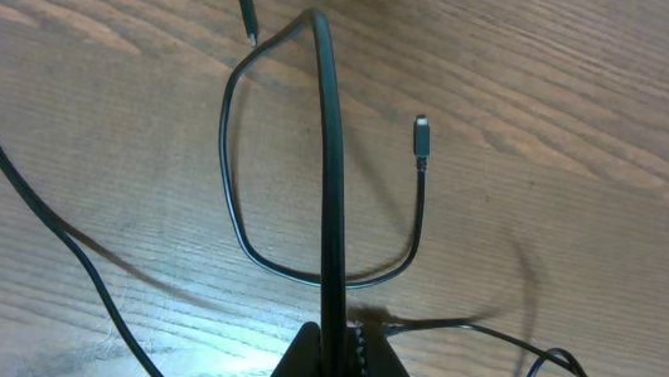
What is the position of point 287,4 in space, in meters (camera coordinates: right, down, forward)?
(-0.031, -0.123, 0.277)

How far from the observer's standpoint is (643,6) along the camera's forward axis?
32.2 centimetres

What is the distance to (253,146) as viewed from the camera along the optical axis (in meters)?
0.274

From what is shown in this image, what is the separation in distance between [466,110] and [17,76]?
0.961 ft

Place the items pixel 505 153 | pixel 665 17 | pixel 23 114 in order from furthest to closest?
pixel 665 17
pixel 505 153
pixel 23 114

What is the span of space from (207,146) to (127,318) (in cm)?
12.2

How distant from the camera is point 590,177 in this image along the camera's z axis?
314 mm

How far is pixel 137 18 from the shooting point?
262 millimetres

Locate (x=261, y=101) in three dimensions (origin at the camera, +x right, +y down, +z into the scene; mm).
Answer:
(-48, -58, 274)

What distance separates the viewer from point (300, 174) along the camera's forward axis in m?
0.279

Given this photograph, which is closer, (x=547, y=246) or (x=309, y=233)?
(x=309, y=233)

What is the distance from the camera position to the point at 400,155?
290mm

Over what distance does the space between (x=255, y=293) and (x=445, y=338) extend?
0.142 m

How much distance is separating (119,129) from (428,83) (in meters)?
0.209

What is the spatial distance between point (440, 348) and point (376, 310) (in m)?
0.058

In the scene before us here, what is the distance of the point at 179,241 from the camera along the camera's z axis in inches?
10.48

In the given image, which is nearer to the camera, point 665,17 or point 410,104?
point 410,104

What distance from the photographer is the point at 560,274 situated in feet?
1.018

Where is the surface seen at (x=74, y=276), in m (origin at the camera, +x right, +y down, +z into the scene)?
(-0.163, 0.056, 0.256)

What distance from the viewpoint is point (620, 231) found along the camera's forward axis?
0.319 metres

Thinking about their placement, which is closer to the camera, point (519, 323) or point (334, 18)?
point (334, 18)

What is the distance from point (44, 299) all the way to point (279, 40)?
0.726 ft

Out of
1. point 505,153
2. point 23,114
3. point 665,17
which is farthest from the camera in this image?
point 665,17
